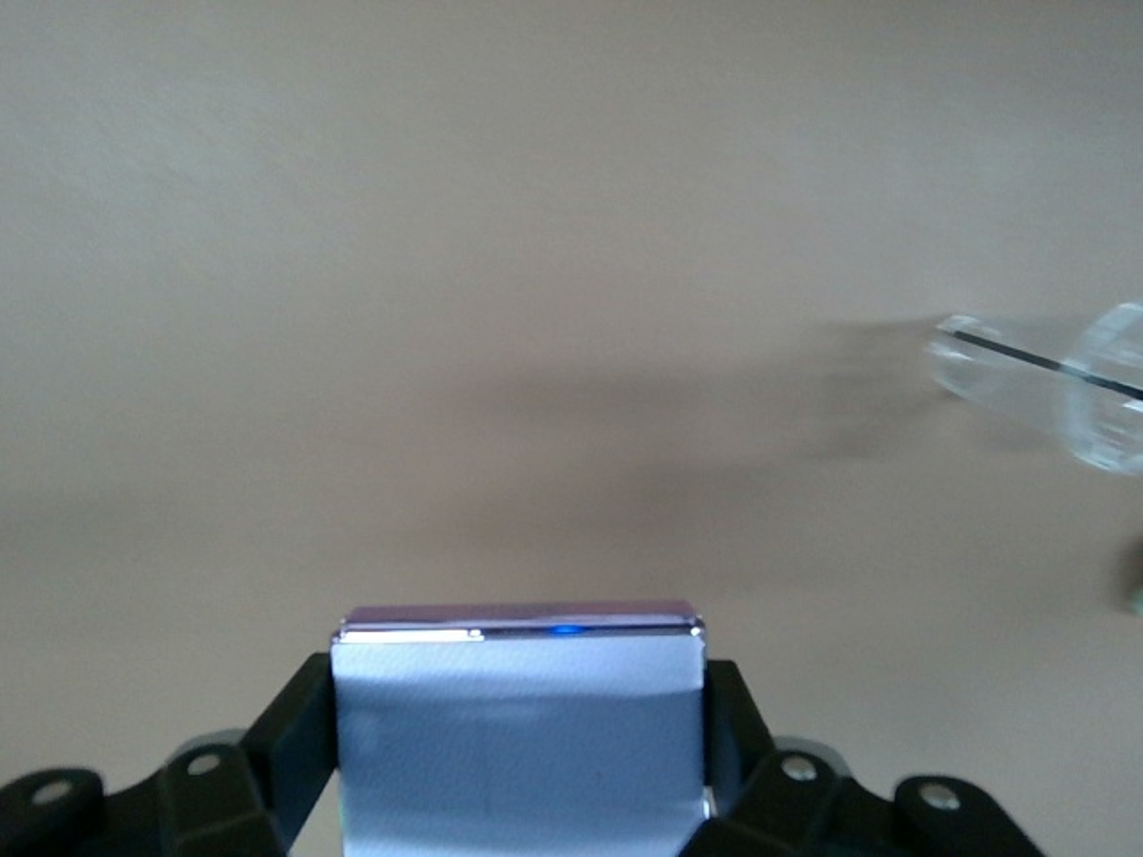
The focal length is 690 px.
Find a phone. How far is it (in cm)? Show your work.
Location: (506, 727)
Opposite edges: (338, 729), (702, 729)
Apparent size = 702 - 338 = 364 px
Actual size ≈ 7.1 cm
Distance = focal length × actual size / apparent size = 690 × 7.1 / 364 = 13.5 cm
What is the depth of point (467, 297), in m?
0.444
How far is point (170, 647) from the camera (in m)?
0.465
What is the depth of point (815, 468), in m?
0.516
